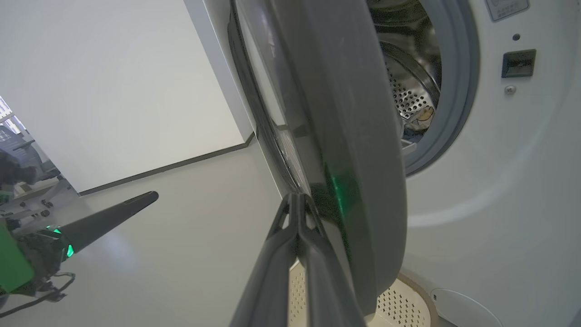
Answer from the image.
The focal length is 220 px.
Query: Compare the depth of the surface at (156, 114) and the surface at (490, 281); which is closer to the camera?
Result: the surface at (490, 281)
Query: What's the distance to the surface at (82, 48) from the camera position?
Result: approx. 51.8 in
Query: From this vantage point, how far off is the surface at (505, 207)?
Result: approx. 8.3 in
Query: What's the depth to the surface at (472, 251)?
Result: approx. 10.3 in
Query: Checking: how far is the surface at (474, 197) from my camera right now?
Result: approx. 9.3 in
